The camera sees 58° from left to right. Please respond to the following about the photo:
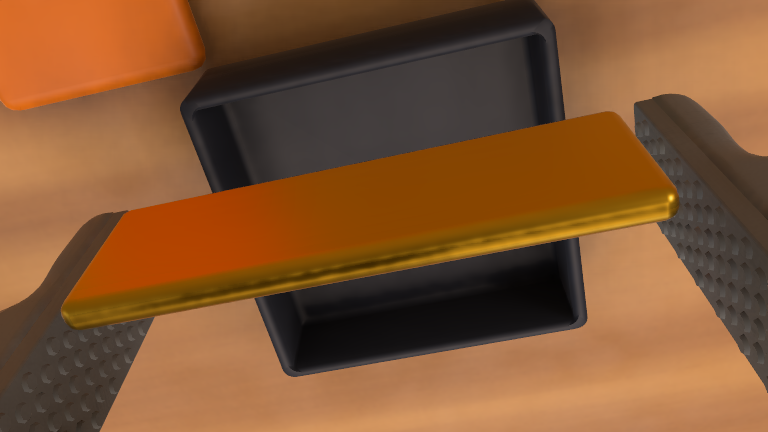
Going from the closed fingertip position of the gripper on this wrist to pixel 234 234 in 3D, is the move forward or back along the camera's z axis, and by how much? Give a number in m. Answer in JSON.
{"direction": "back", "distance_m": 0.047}

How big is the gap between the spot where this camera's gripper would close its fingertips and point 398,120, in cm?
2.8

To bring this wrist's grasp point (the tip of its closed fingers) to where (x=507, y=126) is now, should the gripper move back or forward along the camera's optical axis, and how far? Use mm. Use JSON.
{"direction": "forward", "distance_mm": 19}

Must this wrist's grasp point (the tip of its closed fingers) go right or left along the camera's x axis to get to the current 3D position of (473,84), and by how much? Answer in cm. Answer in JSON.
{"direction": "right", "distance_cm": 2.1}

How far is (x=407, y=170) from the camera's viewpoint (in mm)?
104

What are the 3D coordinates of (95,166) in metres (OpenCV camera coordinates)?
(-0.073, -0.012, 0.175)

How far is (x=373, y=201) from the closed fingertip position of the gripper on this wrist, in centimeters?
4.8

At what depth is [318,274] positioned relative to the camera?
8.9 centimetres

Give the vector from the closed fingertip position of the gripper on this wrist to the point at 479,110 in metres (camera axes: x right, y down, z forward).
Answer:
(0.023, -0.022, 0.017)

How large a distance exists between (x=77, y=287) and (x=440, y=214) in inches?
2.00

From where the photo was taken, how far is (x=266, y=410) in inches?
8.49

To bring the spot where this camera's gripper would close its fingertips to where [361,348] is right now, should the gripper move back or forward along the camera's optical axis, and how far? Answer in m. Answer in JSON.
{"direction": "forward", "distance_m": 0.034}

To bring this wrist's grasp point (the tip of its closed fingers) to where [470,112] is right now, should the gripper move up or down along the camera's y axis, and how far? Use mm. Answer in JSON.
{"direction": "up", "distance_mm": 22}

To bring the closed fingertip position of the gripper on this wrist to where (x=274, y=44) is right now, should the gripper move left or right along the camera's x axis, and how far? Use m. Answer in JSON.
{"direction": "left", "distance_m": 0.025}

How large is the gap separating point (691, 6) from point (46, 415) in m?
0.151

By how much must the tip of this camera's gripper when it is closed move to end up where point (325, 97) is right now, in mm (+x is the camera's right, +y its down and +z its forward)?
(-13, -25, 16)

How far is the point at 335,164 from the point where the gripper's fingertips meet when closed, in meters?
0.029

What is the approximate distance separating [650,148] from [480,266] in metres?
0.068

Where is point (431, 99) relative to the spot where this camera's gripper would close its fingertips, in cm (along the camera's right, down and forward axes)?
(1.1, -2.5, 1.6)

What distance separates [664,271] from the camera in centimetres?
18.9
